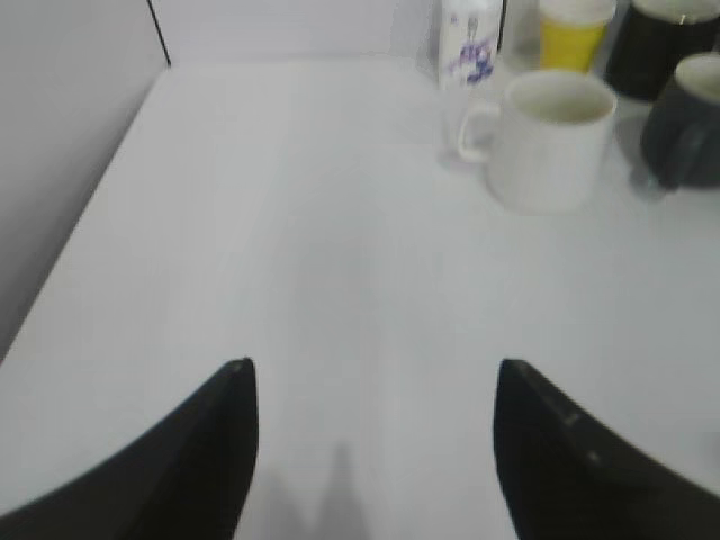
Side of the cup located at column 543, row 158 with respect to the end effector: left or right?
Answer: Right.
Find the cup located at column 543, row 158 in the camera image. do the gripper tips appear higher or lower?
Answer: Lower.
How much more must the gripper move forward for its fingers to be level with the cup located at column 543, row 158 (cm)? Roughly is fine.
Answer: 31 cm.
